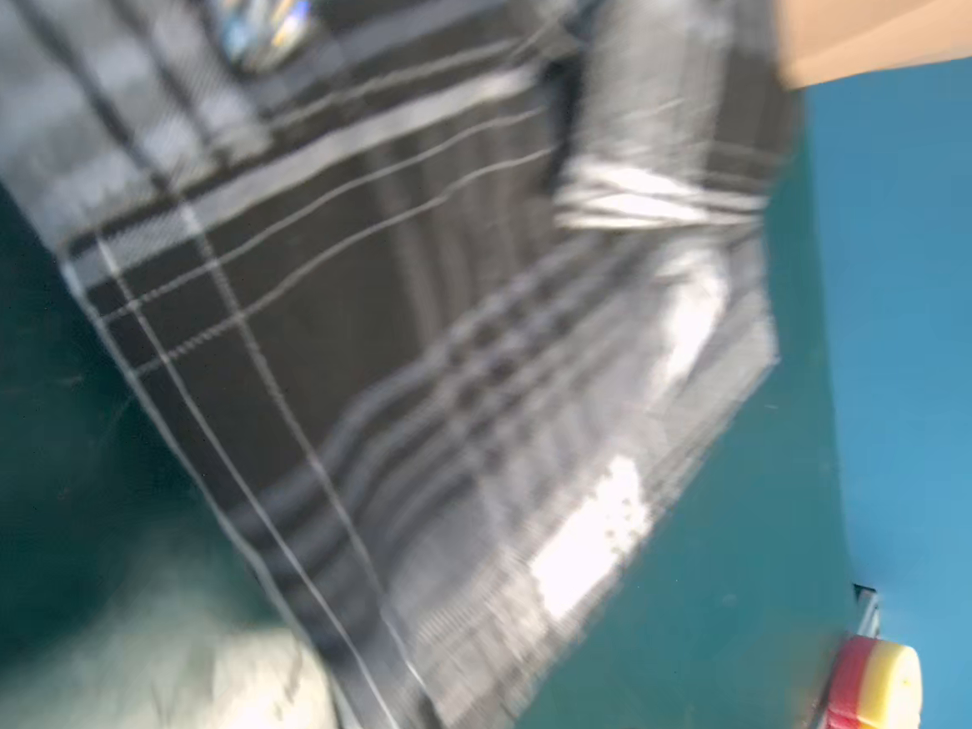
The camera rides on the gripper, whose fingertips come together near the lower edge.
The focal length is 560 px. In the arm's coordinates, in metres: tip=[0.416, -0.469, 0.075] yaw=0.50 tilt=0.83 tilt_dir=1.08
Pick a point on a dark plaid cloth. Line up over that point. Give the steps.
Dark plaid cloth: at (440, 381)
Going straight down, the gripper lands at: (354, 633)
Gap right in the image ≈ 0.021 m
Gap up in the image ≈ 0.051 m
Image right, in the arm's axes = (cos(yaw), sin(yaw)) = (cos(0.50), sin(0.50)) = (0.878, 0.479)
Image up, in the arm's axes = (-sin(yaw), cos(yaw)) = (-0.479, 0.878)
Move = gap right * image right + gap up * image up = 0.021 * (0.878, 0.479) + 0.051 * (-0.479, 0.878) = (-0.006, 0.055) m
Target = tip + move = (0.416, -0.469) + (-0.006, 0.055) = (0.410, -0.414) m
Distance to move = sqrt((-0.006)^2 + 0.055^2) = 0.055 m
Lined up already (within 0.02 m)? 0.055 >= 0.02, so no
